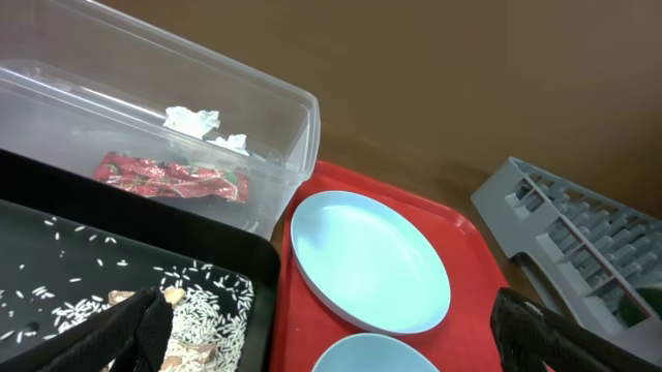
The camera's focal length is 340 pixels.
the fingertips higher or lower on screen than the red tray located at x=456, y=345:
Higher
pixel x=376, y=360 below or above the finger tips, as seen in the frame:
Below
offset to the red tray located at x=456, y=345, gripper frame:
Right by 12.4 cm, down by 21.2 cm, forward by 15.5 cm
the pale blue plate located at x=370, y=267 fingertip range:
27.5 cm
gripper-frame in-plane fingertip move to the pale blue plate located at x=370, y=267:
Right by 4.3 cm, down by 16.4 cm
